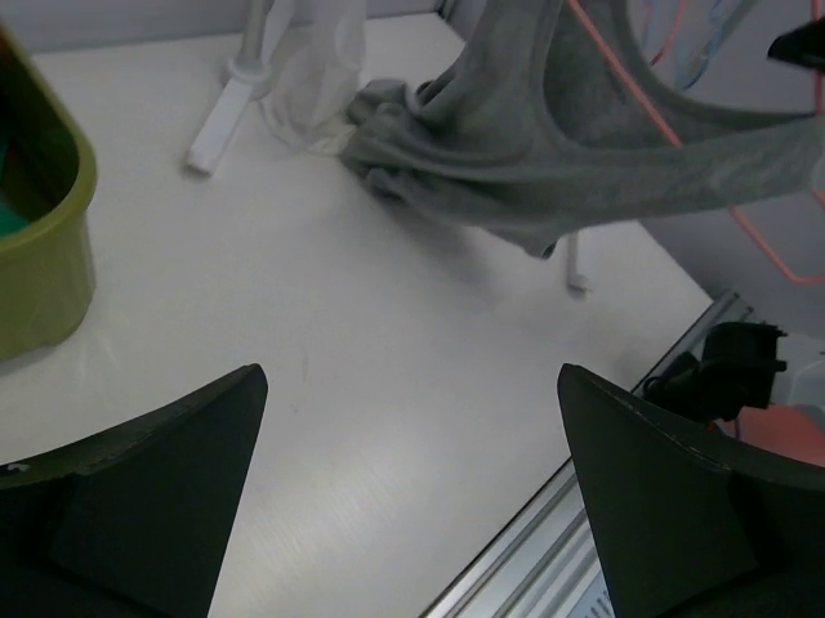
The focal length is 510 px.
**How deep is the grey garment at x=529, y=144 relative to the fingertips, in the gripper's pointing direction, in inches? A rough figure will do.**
About 14 inches.

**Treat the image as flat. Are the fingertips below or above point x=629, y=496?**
Above.

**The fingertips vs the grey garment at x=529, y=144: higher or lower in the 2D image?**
Lower.

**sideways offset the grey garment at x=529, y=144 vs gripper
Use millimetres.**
Right by 108 millimetres.

